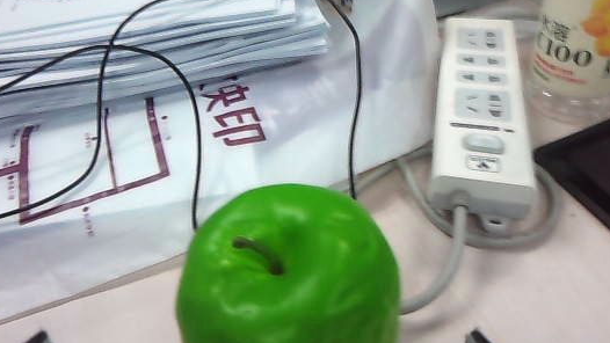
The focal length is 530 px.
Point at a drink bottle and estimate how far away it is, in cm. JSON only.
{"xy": [592, 30], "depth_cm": 33.8}
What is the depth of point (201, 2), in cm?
39.7
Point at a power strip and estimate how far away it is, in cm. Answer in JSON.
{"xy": [484, 117], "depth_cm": 33.7}
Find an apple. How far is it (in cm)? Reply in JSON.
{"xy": [288, 301], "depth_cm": 16.0}
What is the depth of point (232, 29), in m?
0.38
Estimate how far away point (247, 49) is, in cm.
38.7
